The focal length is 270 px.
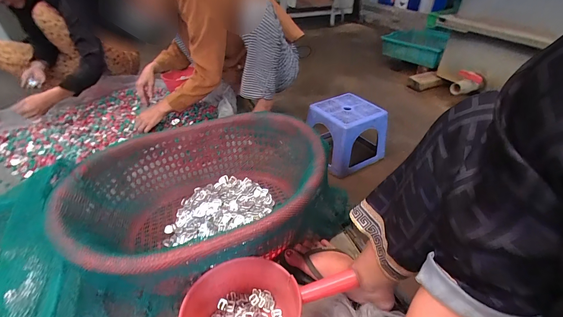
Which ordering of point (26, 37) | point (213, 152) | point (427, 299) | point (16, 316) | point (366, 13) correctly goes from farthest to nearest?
point (366, 13) → point (26, 37) → point (213, 152) → point (16, 316) → point (427, 299)

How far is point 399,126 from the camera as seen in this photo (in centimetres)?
142.1

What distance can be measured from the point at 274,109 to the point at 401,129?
697 mm

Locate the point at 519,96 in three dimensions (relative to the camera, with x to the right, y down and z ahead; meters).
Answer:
(0.166, -0.043, 0.186)

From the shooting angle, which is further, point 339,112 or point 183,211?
point 339,112

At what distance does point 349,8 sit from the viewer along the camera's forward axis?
7.970 feet

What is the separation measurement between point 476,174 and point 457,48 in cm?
144.1

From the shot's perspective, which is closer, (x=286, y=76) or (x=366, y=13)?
(x=286, y=76)

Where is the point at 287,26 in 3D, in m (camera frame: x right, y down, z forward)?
(0.021, -0.503, 1.020)

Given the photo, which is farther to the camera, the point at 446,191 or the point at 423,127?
the point at 423,127

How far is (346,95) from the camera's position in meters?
1.09

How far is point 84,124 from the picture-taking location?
1.05 metres

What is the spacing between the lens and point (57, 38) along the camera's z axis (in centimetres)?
104.7

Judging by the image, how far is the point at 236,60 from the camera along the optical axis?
103.4cm

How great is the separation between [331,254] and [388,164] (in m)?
0.64

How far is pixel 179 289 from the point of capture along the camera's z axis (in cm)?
53.1

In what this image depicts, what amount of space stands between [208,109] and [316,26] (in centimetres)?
185.7

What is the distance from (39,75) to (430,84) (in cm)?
194.5

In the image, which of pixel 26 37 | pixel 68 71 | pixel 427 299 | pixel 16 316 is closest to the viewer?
pixel 427 299

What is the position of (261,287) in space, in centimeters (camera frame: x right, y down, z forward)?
(-4.0, 25.7, 53.2)

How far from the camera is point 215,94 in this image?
1.17m

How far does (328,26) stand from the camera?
2.55 m

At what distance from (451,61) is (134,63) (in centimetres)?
163.6
